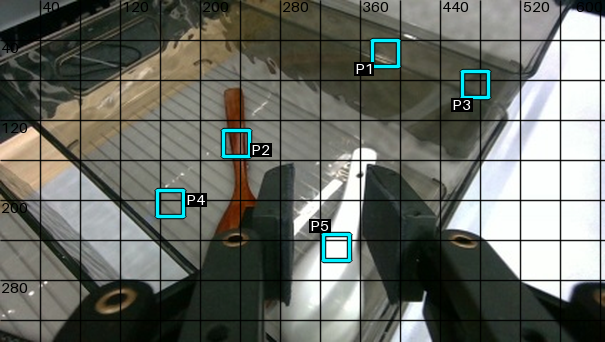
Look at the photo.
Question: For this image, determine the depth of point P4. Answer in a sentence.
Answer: Its depth is about 21.2 centimetres.

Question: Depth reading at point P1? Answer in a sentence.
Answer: I'd say 20.8 centimetres.

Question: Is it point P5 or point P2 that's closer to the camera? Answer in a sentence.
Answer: I'd say point P5.

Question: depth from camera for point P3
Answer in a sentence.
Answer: It's roughly 18.6 centimetres from the lens.

